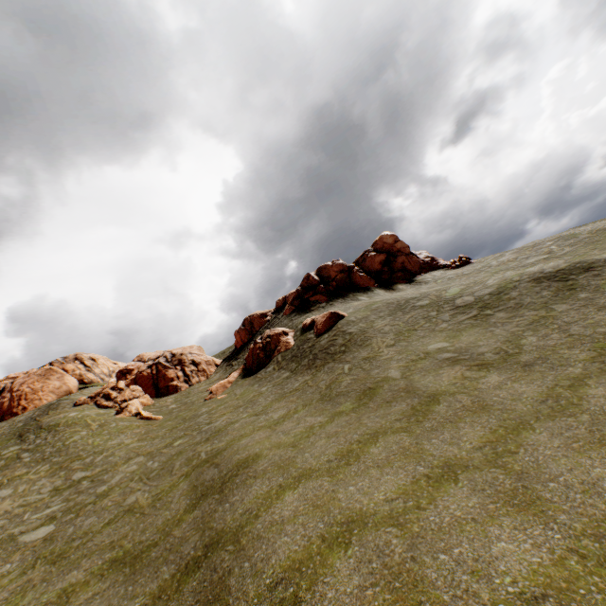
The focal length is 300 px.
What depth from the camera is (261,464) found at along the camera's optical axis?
1118 centimetres

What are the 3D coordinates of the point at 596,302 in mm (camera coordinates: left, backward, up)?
(-13586, -14047, 22)

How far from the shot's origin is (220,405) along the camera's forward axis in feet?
76.5

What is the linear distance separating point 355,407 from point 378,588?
8.48m

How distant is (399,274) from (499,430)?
3318 centimetres

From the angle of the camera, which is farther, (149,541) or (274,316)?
(274,316)

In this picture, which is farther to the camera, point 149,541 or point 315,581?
point 149,541

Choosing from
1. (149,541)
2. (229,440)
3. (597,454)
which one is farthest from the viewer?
(229,440)

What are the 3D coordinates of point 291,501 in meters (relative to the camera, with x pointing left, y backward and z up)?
(0.33, -8.35, -5.47)

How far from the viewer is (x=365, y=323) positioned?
2317cm

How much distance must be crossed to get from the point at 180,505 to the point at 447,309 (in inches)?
731

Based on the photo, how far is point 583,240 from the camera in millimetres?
26688

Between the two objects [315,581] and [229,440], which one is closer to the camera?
[315,581]

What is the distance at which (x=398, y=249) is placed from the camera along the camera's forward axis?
41.8 meters

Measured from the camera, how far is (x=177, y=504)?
1159cm

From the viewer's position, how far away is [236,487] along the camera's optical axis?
1034 cm

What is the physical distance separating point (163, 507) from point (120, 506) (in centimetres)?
311

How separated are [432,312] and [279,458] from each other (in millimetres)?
14916

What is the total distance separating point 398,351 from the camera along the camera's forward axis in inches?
690

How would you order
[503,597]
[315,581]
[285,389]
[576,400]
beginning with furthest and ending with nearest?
[285,389] > [576,400] > [315,581] > [503,597]

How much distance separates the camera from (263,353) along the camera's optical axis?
29109mm

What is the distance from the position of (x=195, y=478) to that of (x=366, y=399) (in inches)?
320

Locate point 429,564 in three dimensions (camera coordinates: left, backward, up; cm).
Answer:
(-216, -518, -448)
